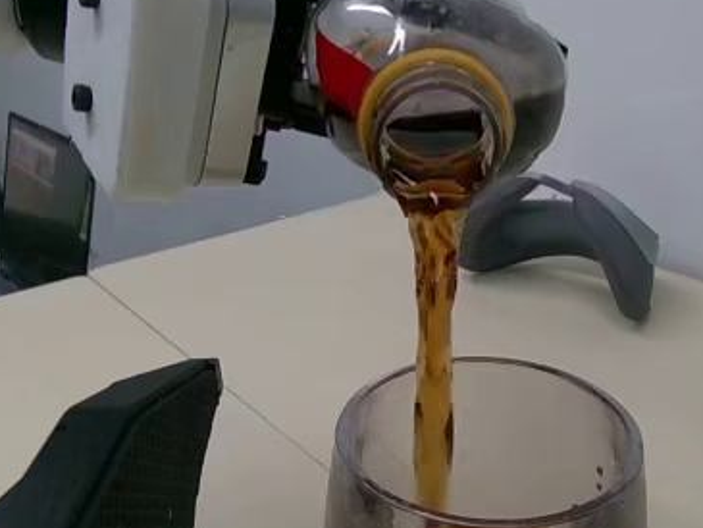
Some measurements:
Estimate the distance between the camera and pixel (x=260, y=388). (Unit: centimetres) Roughly is fine. I'd say 49 centimeters.
Tell me how far into the scene pixel (x=174, y=342) sits, measured from the camera. (Unit: centimetres) Roughly is fine. Close to 56 centimeters.
Length of the straight line joining pixel (x=563, y=263) and pixel (x=424, y=133) in centimetres? Roughly is fine. ~54 centimeters
